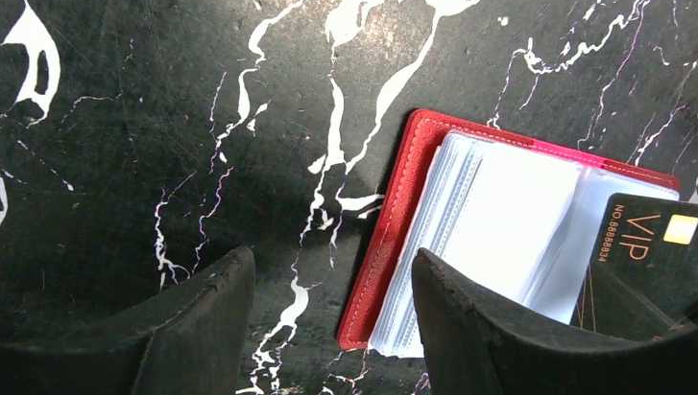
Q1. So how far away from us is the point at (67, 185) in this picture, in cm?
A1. roughly 12.0 centimetres

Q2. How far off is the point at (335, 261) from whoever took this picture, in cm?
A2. roughly 16.2 centimetres

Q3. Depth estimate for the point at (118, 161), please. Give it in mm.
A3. roughly 122 millimetres

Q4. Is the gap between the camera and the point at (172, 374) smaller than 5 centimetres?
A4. no

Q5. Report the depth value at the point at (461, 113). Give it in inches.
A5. roughly 6.2 inches

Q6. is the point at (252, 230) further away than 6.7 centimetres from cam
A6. yes

